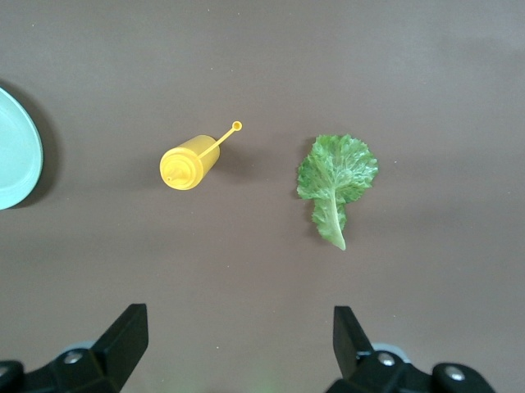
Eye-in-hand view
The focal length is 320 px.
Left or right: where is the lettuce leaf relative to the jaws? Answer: right
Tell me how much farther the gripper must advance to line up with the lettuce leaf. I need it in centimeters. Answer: 31.2cm
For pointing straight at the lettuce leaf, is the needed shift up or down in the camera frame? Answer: up
